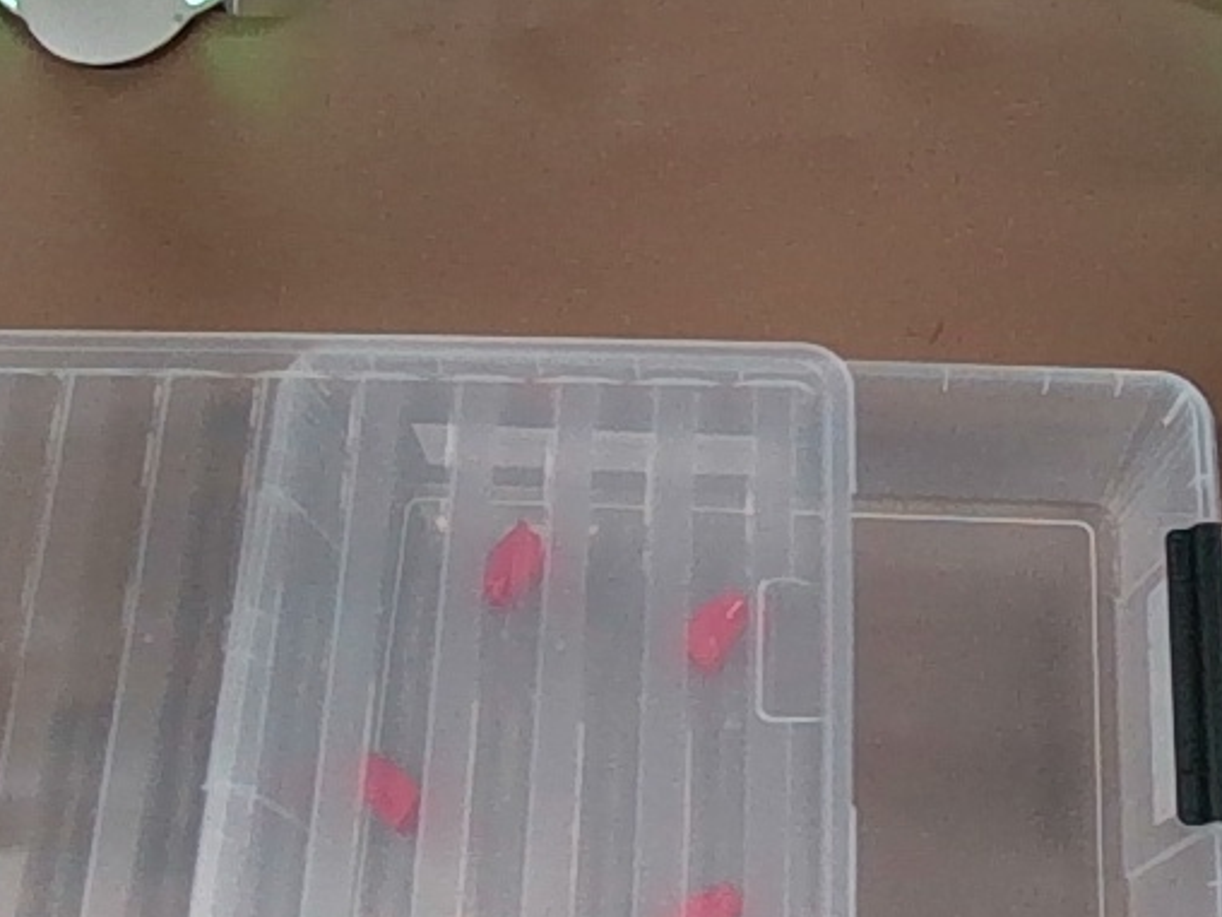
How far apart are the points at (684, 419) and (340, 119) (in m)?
0.506
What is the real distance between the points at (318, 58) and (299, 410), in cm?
46.7
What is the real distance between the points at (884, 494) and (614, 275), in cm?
28.1
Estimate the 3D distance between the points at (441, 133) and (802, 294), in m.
0.334
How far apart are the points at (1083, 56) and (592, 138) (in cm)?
41.4
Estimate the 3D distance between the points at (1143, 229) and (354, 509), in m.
0.664
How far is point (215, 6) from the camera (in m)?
1.324
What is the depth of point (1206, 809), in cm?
89.0
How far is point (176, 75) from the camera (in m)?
1.300
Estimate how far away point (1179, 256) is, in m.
1.222
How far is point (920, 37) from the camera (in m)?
1.292
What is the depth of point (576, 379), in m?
0.983
